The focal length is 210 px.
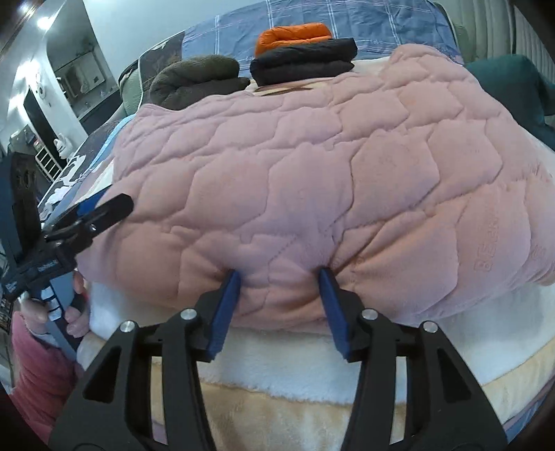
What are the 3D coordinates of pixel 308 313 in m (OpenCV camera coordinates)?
(0.018, 0.053, 0.112)

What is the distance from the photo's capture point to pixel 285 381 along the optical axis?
0.352ft

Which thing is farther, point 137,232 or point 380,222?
point 137,232

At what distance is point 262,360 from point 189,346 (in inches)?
3.16

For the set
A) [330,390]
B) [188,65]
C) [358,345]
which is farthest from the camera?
[188,65]

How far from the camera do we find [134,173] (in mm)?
152

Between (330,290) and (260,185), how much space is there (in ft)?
0.23

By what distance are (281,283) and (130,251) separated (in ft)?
0.35

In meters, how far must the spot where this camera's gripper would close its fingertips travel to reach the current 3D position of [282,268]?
0.02

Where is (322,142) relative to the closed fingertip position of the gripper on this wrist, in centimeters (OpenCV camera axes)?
(2.8, -8.6, 0.0)

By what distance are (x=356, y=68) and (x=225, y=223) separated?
0.66m

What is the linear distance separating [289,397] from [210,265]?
0.10 m

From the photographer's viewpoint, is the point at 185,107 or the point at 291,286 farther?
the point at 185,107

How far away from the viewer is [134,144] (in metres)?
0.17

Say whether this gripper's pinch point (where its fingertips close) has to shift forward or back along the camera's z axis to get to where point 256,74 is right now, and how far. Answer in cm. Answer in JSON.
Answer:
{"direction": "forward", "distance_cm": 26.1}

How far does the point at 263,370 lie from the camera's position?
0.380 ft

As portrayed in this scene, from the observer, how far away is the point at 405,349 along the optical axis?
0.06 meters

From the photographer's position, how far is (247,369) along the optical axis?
11.8 centimetres

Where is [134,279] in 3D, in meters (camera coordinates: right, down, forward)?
(-0.101, 0.042, 0.123)

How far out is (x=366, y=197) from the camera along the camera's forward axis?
0.11 meters

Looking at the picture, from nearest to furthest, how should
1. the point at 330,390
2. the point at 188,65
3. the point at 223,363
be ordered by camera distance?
1. the point at 330,390
2. the point at 223,363
3. the point at 188,65

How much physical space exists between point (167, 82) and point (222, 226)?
20.25 inches

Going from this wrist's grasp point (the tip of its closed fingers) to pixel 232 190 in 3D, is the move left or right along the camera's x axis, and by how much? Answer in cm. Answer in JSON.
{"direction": "left", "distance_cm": 2.7}

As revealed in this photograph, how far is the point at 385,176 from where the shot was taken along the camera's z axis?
107 millimetres

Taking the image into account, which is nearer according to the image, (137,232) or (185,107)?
(137,232)

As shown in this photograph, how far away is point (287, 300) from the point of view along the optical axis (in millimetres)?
115

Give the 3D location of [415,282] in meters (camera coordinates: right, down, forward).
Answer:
(0.072, 0.032, 0.091)
